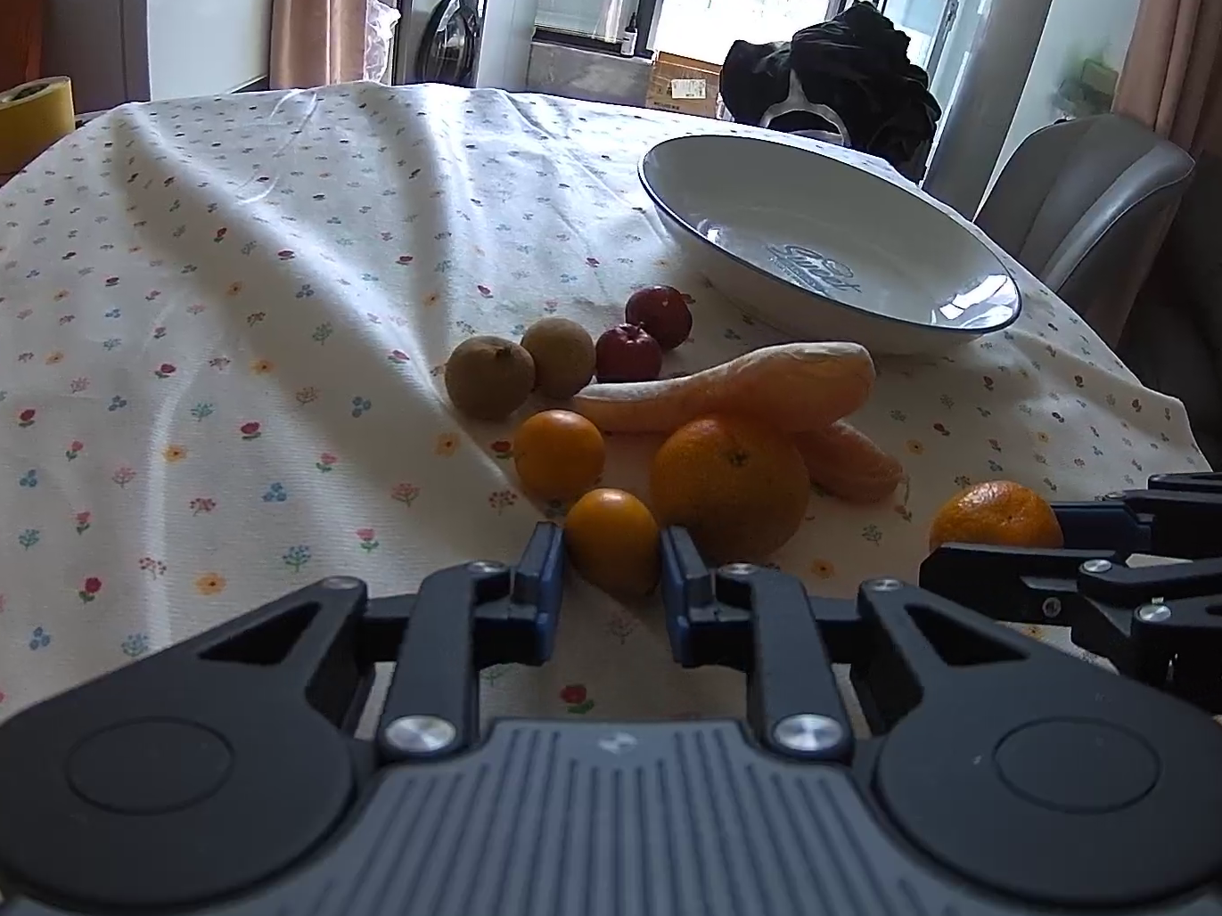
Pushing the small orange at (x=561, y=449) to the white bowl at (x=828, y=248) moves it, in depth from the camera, farther
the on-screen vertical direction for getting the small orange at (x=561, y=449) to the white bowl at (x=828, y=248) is up
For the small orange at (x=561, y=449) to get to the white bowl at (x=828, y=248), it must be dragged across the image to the right.
